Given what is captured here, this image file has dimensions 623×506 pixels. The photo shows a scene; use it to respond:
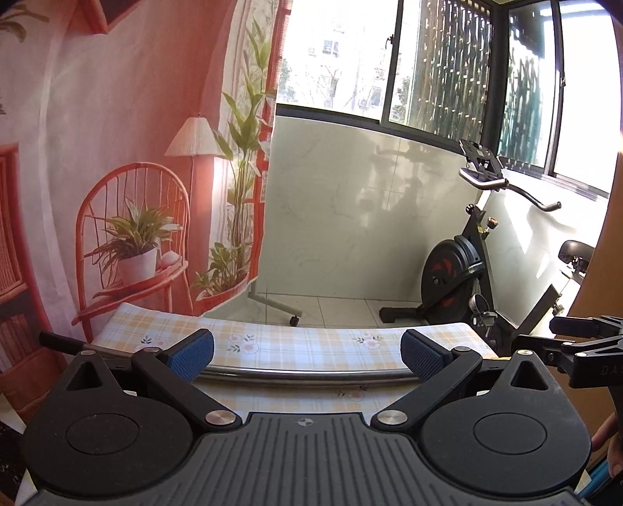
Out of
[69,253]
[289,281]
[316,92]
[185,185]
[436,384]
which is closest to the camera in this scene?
[436,384]

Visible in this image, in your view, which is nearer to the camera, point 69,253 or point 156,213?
point 69,253

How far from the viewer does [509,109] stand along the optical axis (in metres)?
1.319

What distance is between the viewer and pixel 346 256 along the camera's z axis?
1.632 m

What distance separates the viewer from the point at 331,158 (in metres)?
1.400

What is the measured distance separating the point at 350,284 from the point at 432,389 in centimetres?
166.1

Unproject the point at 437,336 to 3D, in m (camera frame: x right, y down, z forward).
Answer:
(0.331, 0.184, 0.667)

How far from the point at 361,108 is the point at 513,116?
995mm

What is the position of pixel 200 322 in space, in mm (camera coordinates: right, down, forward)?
(-235, 130, 608)

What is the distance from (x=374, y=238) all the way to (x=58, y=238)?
1.475 metres

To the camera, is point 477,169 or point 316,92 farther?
point 316,92

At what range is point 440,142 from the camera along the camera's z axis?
1.457m

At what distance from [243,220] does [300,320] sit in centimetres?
60.8

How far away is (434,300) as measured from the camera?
1.420 m

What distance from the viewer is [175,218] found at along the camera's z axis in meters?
0.814

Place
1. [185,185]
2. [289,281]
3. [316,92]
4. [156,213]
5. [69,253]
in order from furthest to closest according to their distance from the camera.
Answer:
[289,281] > [316,92] > [185,185] > [156,213] > [69,253]

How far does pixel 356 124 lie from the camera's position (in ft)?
4.510

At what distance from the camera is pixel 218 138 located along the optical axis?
87.6cm

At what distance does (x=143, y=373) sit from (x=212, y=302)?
1.104 m

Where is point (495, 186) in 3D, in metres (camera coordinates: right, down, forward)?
(0.666, -0.271, 0.842)

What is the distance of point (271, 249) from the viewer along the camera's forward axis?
1545 millimetres

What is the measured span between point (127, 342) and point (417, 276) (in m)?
1.637
